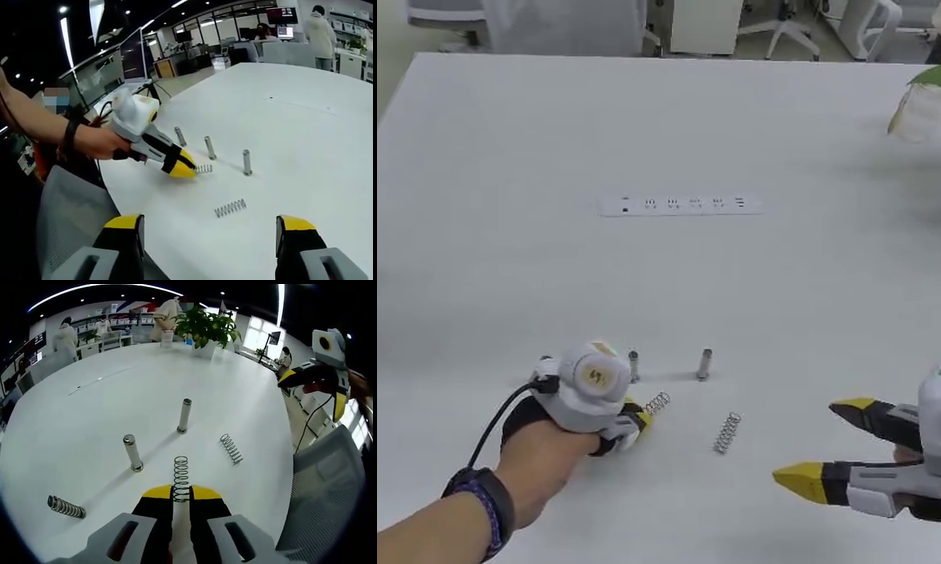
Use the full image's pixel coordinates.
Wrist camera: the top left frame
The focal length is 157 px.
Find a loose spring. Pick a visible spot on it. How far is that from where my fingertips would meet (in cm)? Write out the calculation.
Where the fingertips would meet: pixel (212, 221), depth ≈ 12.5 cm
Loose spring: pixel (230, 209), depth ≈ 25.2 cm
Forward = object depth - fingertip depth = 25.2 - 12.5 = 12.7 cm
Right of the fingertips ≈ 3.5 cm
Down from the fingertips ≈ 3.9 cm
Total distance = √(forward² + right² + down²) = √(12.7² + 3.5² + 3.9²) = 13.7 cm
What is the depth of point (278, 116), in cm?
42.4
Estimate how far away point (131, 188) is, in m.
0.343
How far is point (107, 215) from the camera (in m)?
0.297
